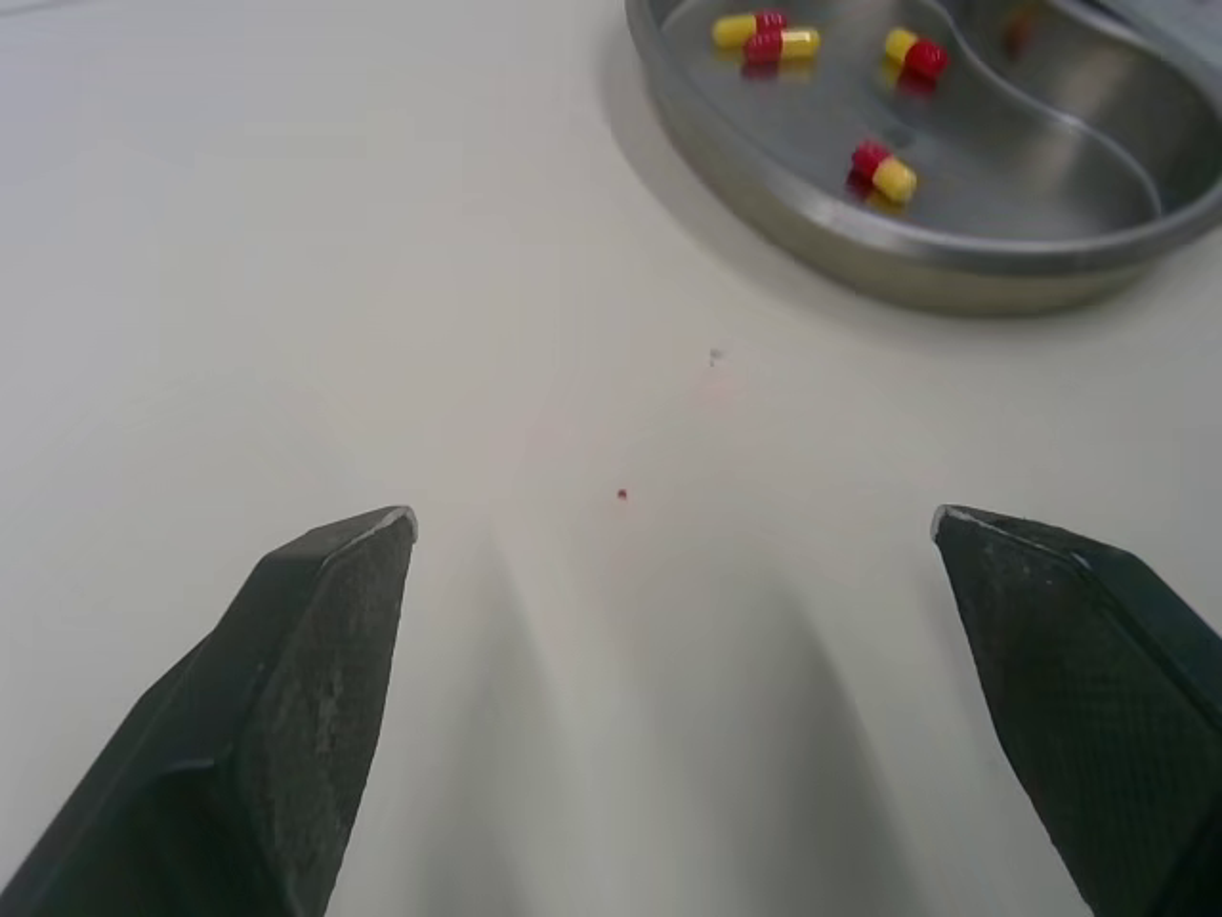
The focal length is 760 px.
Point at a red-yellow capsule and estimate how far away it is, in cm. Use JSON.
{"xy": [791, 42], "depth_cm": 22.0}
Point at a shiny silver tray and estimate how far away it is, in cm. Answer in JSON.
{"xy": [1062, 148], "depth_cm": 19.1}
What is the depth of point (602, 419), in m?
0.154
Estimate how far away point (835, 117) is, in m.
0.208
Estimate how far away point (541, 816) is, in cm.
11.4
